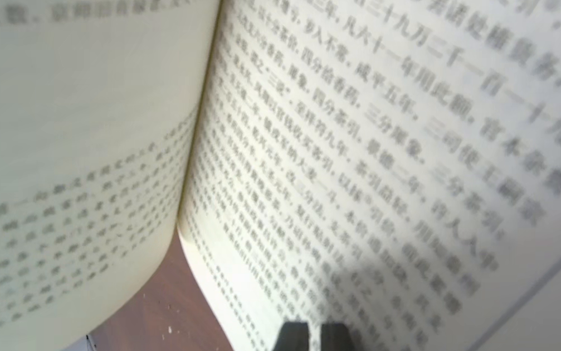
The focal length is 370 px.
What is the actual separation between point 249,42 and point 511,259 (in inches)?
3.06

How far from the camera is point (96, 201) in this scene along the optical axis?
111 mm

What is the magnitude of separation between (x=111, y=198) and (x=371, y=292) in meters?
0.077

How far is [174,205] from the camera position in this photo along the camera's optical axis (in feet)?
0.494

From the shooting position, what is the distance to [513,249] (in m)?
0.065

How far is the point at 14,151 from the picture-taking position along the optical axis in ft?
0.271

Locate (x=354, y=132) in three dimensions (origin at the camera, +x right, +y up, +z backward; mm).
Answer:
(17, 9, -83)

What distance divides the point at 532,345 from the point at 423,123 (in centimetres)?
4.0

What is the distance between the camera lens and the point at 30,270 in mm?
110

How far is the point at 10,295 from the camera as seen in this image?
11.2 cm

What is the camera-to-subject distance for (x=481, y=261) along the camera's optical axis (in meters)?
0.070

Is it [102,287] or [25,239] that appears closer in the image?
[25,239]

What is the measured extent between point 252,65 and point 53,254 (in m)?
0.075

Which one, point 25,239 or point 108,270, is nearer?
point 25,239

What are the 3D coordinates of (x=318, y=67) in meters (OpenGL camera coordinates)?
(0.009, 0.024, -0.085)

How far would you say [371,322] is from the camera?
0.095 meters

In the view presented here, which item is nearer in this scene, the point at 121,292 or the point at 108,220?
the point at 108,220

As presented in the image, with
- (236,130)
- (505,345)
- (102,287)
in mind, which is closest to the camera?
(505,345)

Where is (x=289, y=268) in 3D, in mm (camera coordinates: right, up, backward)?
(3, -25, -116)

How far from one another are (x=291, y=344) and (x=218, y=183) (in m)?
0.063

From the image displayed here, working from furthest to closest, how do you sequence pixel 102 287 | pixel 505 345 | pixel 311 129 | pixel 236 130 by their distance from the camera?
pixel 102 287 → pixel 236 130 → pixel 311 129 → pixel 505 345

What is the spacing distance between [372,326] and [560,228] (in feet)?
0.165

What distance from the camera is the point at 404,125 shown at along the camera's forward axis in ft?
0.238
